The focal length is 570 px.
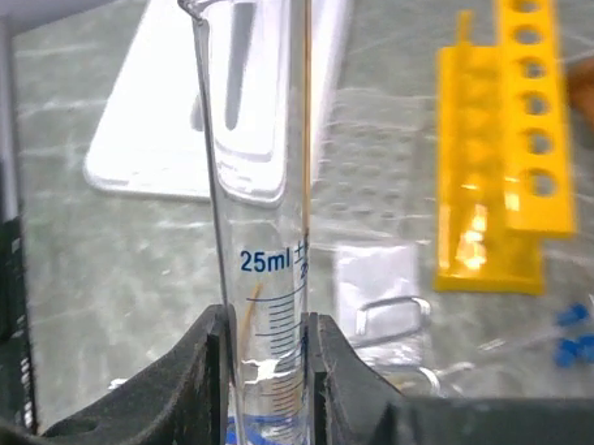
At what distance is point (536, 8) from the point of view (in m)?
0.434

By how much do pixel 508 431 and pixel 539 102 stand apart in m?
0.408

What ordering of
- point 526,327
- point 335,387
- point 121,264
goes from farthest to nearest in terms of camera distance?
1. point 121,264
2. point 526,327
3. point 335,387

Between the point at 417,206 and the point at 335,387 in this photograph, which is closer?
the point at 335,387

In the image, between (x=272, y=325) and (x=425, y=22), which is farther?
(x=425, y=22)

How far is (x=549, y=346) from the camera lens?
1.283 feet

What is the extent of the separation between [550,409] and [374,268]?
0.379 metres

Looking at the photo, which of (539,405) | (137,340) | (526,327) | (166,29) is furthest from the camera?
(166,29)

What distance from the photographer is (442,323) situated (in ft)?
1.348

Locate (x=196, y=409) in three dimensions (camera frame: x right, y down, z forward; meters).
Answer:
(-0.018, 0.033, 0.097)

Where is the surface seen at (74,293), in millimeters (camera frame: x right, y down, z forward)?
(-186, 60, 469)

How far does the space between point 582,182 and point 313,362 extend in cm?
40.7

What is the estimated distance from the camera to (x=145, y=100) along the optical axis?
1.786ft

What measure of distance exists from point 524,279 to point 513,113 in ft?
0.384

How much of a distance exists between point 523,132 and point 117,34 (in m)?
0.443

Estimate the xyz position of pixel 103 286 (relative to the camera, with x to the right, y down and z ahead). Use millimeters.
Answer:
(-161, 54, 468)

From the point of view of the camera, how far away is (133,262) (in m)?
0.475

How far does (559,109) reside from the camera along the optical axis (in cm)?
37.7

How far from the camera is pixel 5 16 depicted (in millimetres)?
653

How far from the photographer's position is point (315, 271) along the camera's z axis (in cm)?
44.5

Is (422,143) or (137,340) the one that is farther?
(422,143)

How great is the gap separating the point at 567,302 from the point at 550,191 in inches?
3.73

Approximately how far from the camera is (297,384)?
13.0 centimetres
